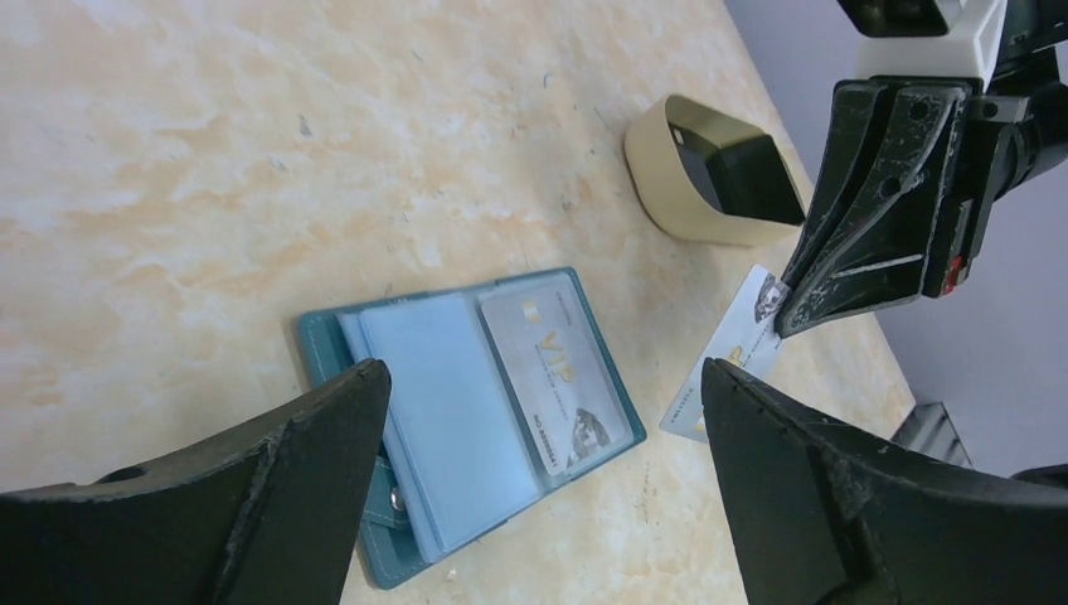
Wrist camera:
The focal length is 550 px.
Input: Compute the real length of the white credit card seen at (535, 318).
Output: Approx. 8.9 cm
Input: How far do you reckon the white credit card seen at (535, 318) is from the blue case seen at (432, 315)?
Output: Approx. 5.8 cm
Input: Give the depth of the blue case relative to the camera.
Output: Approx. 23.2 cm
